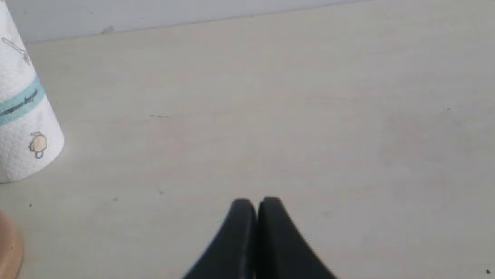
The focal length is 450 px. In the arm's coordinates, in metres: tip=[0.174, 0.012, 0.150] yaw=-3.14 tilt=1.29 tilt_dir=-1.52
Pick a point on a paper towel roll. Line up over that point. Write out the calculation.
Paper towel roll: pixel (16, 134)
Where the gripper would land: below the picture
Gap right in the picture ≈ -0.235 m
Gap up in the picture ≈ 0.230 m
Picture right, in the arm's axes = (cos(yaw), sin(yaw)) = (cos(-3.14), sin(-3.14)) = (-1.000, -0.002)
Picture up, in the arm's axes = (-sin(yaw), cos(yaw)) = (0.002, -1.000)
Move = gap right * picture right + gap up * picture up = -0.235 * (-1.000, -0.002) + 0.230 * (0.002, -1.000) = (0.235, -0.230) m
Goal = tip + move = (0.174, 0.012) + (0.235, -0.230) = (0.409, -0.218) m
Distance to move = sqrt(0.235^2 + (-0.230)^2) = 0.329 m
Lined up before moving (within 0.02 m)? 0.329 >= 0.02, so no
